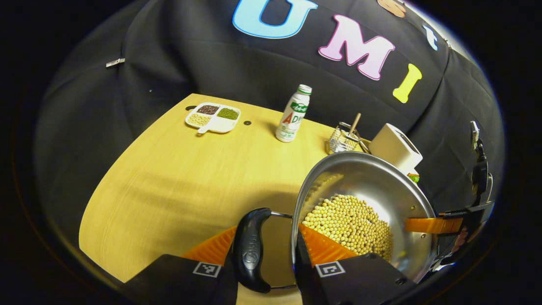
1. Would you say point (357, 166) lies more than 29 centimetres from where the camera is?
No.
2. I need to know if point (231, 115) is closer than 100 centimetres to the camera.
Yes.
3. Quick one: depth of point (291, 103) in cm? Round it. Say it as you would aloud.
Forty-one centimetres.
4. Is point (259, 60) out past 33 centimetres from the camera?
Yes.
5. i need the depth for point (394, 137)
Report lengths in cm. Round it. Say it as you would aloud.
Forty-six centimetres.
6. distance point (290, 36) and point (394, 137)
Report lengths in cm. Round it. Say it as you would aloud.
Sixty centimetres.
